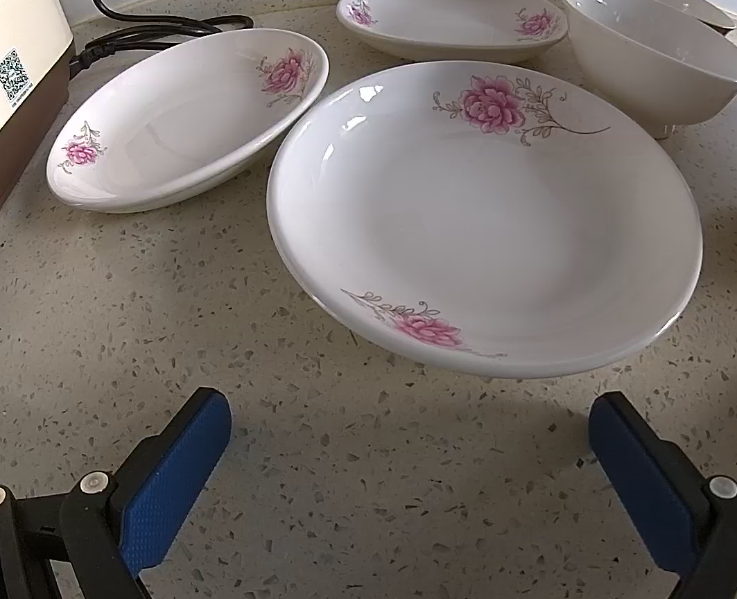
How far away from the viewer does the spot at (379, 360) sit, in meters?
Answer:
~0.127 m.
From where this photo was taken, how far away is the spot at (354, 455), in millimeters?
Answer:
~113 mm.
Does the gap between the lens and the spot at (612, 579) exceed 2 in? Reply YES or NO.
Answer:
YES.
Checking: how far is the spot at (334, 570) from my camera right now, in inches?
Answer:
~3.8 in.
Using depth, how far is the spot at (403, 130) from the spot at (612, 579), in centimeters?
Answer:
~17.5 cm.
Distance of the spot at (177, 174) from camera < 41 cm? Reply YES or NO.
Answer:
YES.
